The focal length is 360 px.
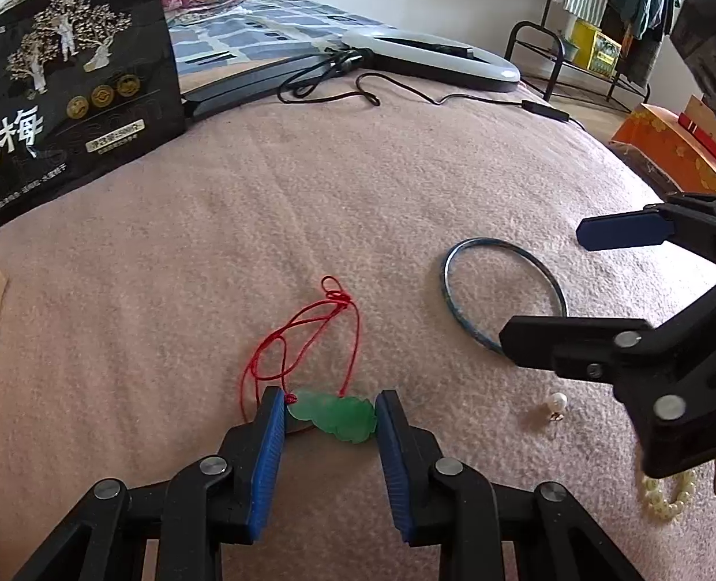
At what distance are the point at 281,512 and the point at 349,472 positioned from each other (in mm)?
26

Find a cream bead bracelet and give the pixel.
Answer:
[669,492]

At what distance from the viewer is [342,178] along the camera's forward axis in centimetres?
20.2

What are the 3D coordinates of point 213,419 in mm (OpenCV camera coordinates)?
(-50, 44, 110)

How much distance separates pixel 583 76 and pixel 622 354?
2819 millimetres

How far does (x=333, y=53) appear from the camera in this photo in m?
0.310

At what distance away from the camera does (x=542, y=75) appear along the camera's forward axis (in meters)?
1.752

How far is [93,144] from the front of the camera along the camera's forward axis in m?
0.184

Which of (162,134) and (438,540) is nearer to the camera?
(438,540)

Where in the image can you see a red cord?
[338,298]

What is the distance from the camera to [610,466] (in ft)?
0.364

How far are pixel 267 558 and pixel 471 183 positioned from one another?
0.227 meters

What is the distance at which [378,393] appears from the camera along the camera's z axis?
0.114 meters

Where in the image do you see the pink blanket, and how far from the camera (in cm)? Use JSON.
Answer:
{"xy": [267, 221], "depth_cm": 17.2}

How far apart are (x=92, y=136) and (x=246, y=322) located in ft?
0.626

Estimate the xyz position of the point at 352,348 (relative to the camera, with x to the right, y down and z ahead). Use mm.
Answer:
(-2, 22, 134)

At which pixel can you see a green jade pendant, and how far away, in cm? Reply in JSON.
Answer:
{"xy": [334, 414], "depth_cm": 11.4}

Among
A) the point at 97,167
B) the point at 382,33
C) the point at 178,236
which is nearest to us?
the point at 178,236

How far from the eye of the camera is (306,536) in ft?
0.294

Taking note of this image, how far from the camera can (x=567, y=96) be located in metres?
1.609

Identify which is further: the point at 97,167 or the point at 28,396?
the point at 97,167
